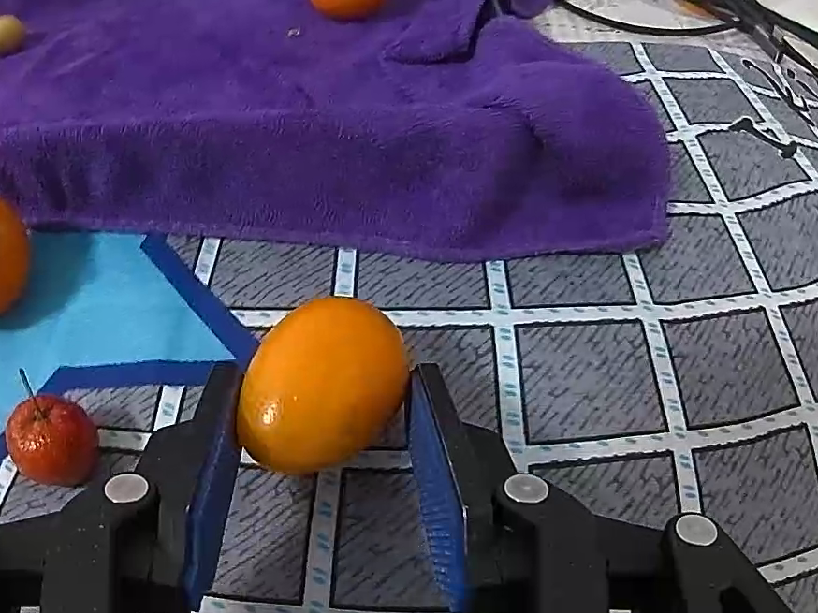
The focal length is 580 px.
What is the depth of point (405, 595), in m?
0.10
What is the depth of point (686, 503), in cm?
10.3
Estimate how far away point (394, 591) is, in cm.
10.2
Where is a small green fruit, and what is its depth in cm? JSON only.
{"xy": [6, 33], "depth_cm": 28.2}
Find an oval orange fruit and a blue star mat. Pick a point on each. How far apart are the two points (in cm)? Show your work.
Oval orange fruit: pixel (323, 382), depth ≈ 10.1 cm
Blue star mat: pixel (89, 316), depth ≈ 16.2 cm
Difference across the image ≈ 7.0 cm
Depth difference = 16.2 − 10.1 = 6.1 cm
Total distance = √(difference across the image² + depth difference²) = √(7.0² + 6.1²) = 9.3 cm
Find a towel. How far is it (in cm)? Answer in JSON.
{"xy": [222, 119], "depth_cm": 15.7}
